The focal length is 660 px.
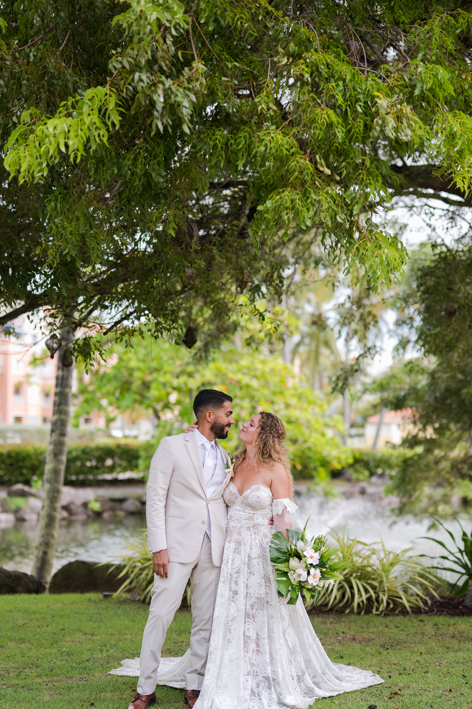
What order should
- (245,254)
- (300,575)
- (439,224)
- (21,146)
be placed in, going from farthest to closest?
(439,224), (245,254), (300,575), (21,146)

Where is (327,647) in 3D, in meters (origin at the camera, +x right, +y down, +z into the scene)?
(0.80, 2.56, 5.73)

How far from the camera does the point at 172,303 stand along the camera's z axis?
19.3 feet

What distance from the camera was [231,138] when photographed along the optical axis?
3978mm

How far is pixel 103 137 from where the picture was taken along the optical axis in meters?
3.28

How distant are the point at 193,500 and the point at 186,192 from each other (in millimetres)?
2063

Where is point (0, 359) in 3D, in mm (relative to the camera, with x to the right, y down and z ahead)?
(-15040, 341, 41658)

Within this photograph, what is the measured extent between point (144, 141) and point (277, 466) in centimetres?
227

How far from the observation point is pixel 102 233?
432 centimetres

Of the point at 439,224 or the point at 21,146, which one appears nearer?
the point at 21,146

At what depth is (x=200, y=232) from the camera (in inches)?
258

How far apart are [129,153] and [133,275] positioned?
5.98ft

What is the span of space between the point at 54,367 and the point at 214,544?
127ft

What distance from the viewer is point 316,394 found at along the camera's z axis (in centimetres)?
1609

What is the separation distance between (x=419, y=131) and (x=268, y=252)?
1719mm

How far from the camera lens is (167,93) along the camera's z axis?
3375 mm

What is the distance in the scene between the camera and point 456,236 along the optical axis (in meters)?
8.44

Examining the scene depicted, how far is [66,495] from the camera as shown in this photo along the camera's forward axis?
20999 mm

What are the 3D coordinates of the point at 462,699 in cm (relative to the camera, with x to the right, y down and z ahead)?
(142, 215, 410)

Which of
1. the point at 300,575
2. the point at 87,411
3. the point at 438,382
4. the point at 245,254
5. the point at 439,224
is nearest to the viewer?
the point at 300,575

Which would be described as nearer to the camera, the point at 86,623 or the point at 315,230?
the point at 86,623

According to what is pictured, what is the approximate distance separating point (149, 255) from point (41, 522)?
5907 millimetres
